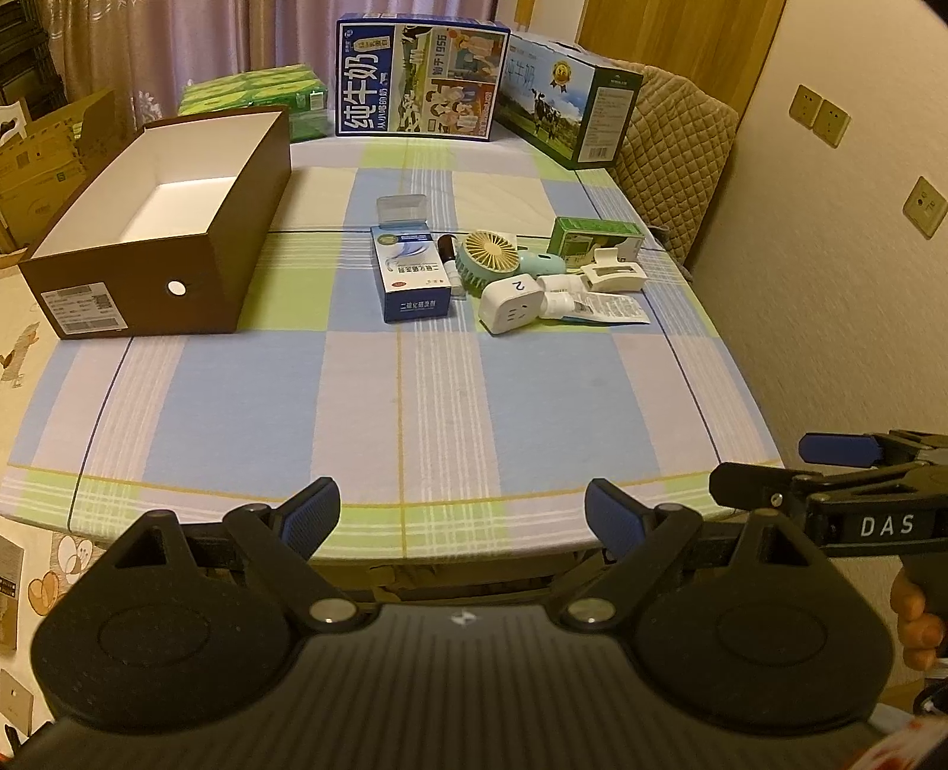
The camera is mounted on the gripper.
Operator: Now find how far the blue-white carton at pixel (412, 279) is from the white plug adapter at pixel (510, 297).
Robot: Around 3.7in.
Operator: Now find how far the white tube at pixel (599, 308) is from the small round fan at pixel (492, 258).
Robot: Around 5.2in.
Operator: Now find how far the empty brown box at pixel (172, 237) is from the green box at pixel (596, 237).
Robot: Around 17.7in.
Operator: Now find how far the white hair clip at pixel (614, 276) is from the checked tablecloth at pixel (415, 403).
Robot: Around 11.0in.
Operator: Width of the white plug adapter please.
Robot: Probably around 2.7in.
Operator: distance camera the white plug adapter
Robot: It's 15.9in away.
